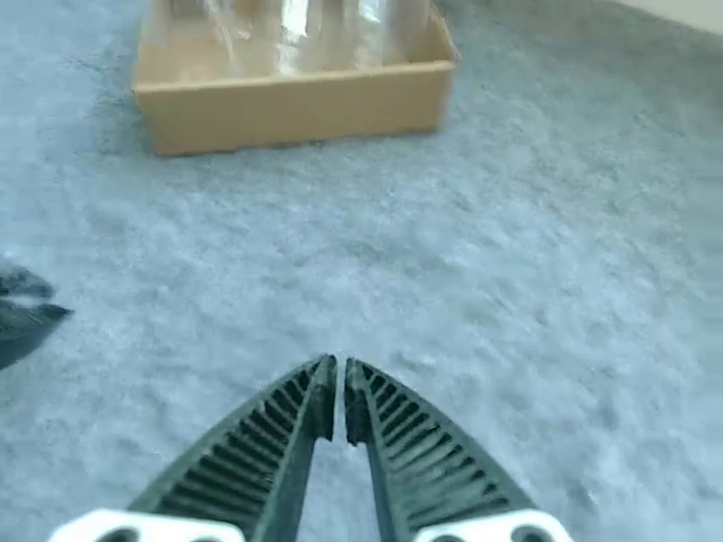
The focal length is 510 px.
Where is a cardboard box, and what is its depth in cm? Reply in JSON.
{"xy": [295, 107], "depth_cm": 25.1}
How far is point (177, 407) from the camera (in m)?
0.18
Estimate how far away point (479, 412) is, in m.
0.19
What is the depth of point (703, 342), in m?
0.21
